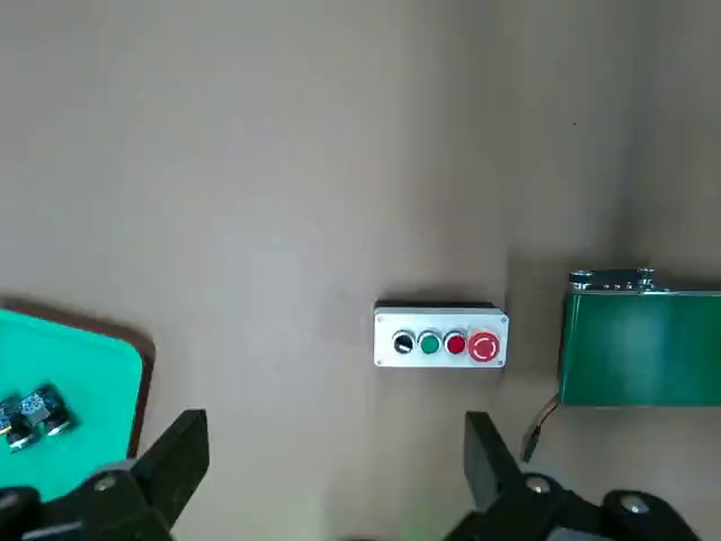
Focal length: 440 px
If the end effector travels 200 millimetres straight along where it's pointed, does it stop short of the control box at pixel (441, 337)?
Yes
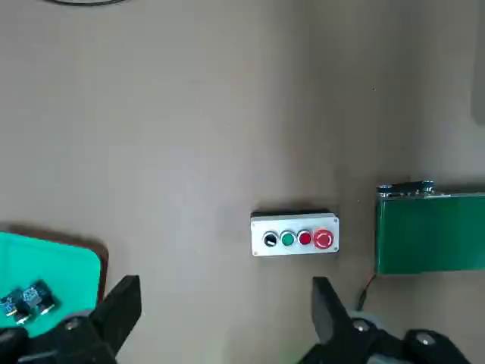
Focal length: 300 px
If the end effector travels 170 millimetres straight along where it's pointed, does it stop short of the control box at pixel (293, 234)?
Yes
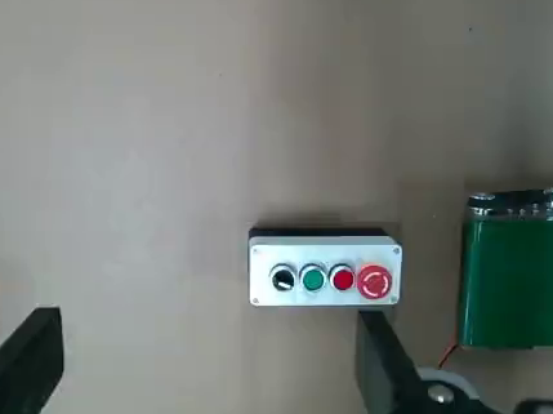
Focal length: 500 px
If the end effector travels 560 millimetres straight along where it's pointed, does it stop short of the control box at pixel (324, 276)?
No
